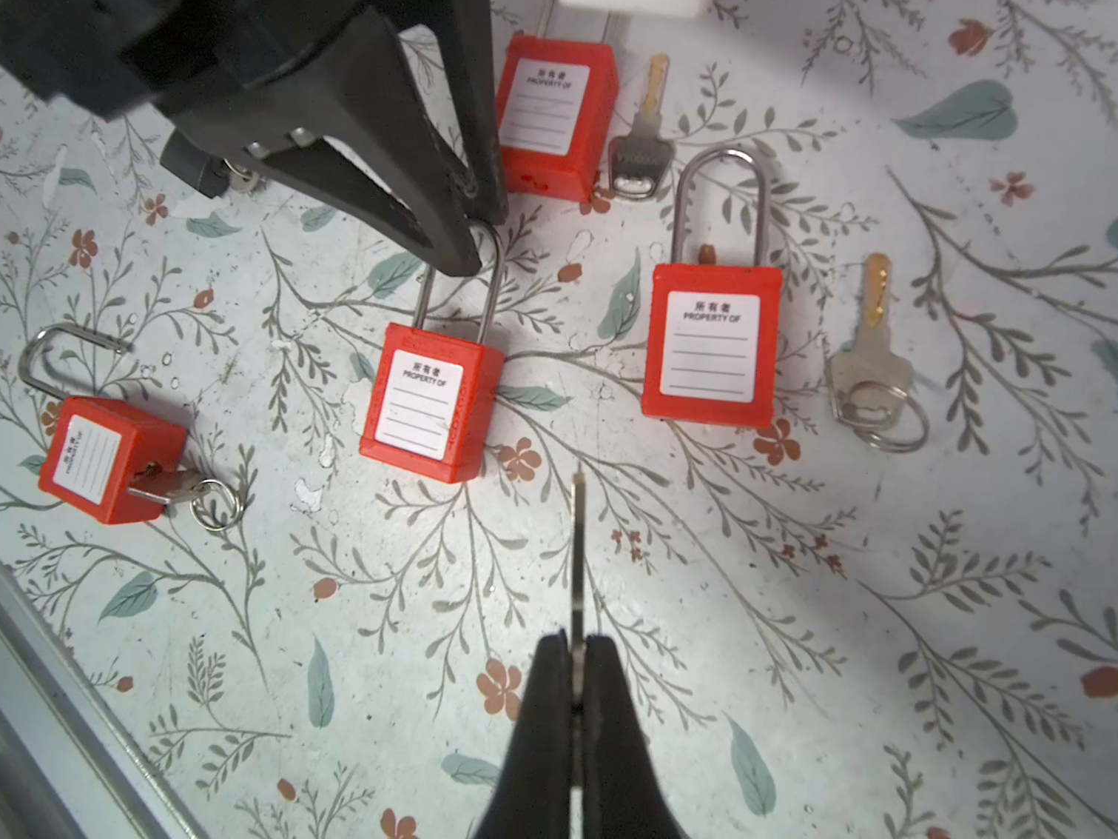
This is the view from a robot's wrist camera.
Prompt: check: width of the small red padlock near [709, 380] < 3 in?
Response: yes

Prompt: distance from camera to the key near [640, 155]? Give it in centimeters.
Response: roughly 18.0 cm

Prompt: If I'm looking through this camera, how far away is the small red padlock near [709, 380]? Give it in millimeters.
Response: roughly 149 mm

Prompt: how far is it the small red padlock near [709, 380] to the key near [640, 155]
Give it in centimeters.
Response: roughly 8.4 cm

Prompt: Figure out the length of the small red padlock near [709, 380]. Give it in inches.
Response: roughly 3.7 in

